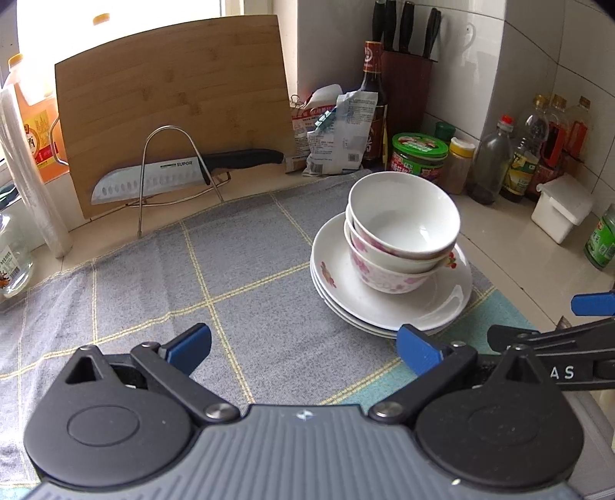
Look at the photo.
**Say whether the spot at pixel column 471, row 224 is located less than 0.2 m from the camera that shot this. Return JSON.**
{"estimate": false}

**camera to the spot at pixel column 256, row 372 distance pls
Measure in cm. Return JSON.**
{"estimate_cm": 25.5}

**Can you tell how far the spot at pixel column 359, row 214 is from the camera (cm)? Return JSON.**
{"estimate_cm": 27.5}

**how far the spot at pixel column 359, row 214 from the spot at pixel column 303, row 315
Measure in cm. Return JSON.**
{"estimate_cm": 11.9}

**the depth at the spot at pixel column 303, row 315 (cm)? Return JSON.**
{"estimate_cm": 30.0}

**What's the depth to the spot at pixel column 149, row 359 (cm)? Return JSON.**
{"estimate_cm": 8.2}

